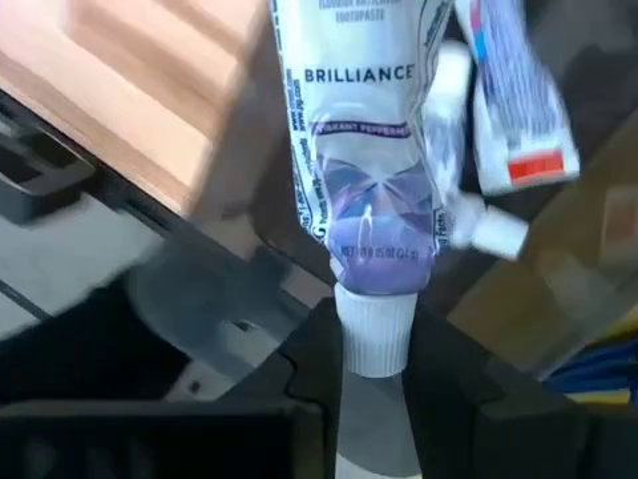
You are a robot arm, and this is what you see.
From the camera, how far is pixel [118, 132]?
A: 24.9 cm B: 35.5 cm
A
From the camera, how far is pixel [200, 256]?
A: 38.5 cm B: 10.6 cm C: 20.2 cm D: 73.5 cm
C
From the camera, how far is the small toothpaste tube at [354, 159]?
A: 4.9 cm B: 8.2 cm
B
From the camera, how far is pixel [566, 164]?
A: 16.5 cm B: 4.3 cm C: 8.4 cm
A
From the camera, how far is pixel [414, 339]?
A: 3.1 cm B: 5.1 cm C: 8.5 cm D: 14.2 cm
C
From the camera, how far is pixel [326, 359]?
A: 3.5 cm B: 14.6 cm C: 29.8 cm D: 7.2 cm
D
